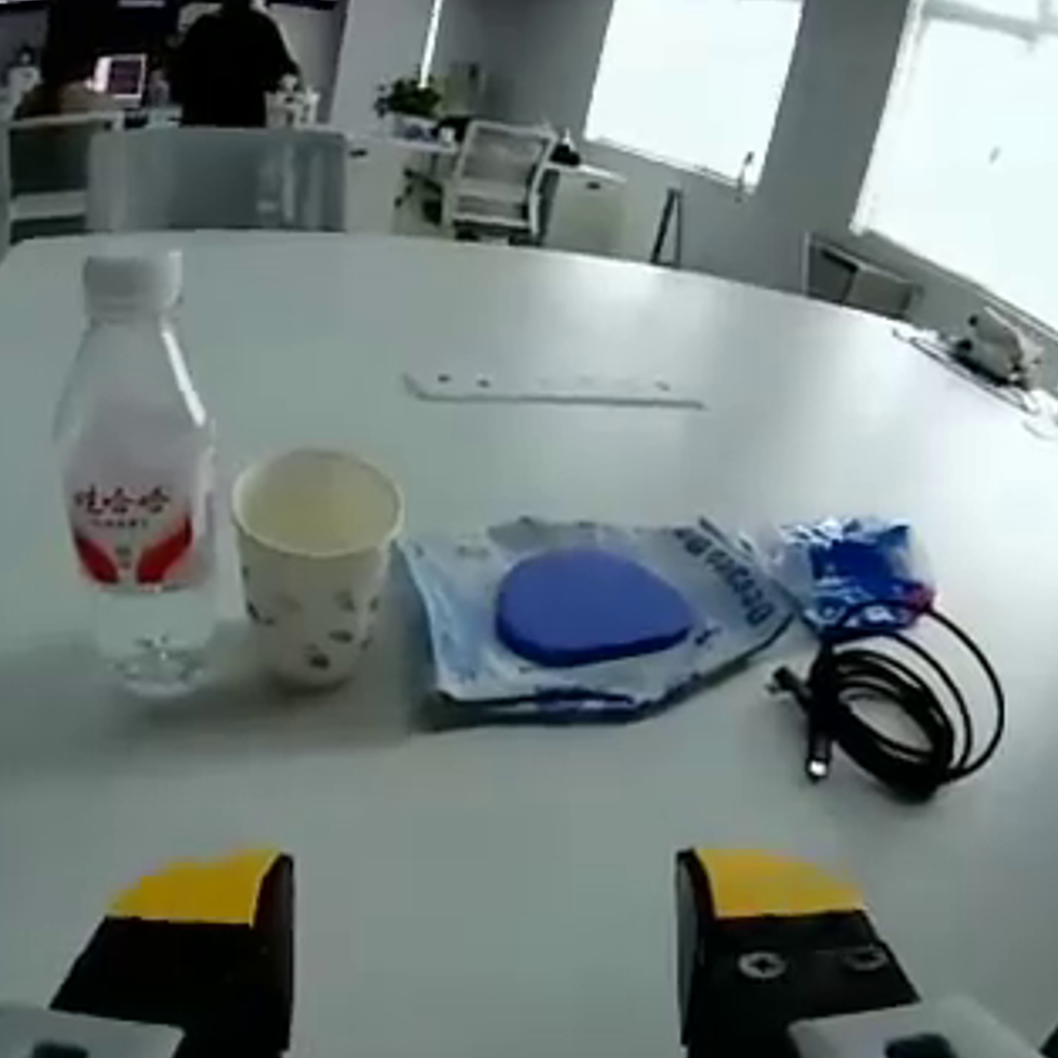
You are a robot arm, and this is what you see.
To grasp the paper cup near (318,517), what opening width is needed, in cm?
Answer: 5 cm
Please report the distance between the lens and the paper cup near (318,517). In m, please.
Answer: 0.30 m
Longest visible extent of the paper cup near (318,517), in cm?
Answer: 10 cm
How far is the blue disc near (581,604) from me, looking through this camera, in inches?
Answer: 14 in
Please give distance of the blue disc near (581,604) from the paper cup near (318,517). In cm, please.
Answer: 14 cm
